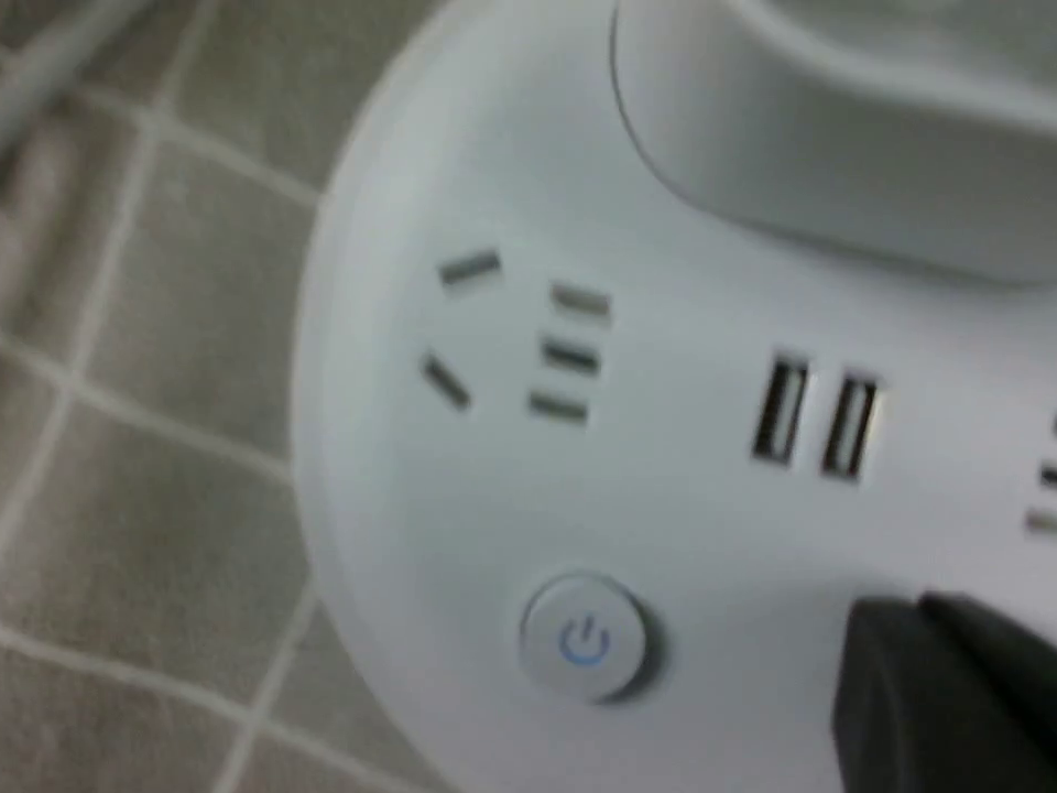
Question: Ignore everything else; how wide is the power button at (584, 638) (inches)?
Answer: 0.6 in

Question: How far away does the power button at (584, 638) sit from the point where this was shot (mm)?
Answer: 127 mm

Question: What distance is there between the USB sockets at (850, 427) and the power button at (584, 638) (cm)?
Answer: 4.3 cm

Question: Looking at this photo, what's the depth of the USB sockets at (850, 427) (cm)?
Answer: 12.7 cm

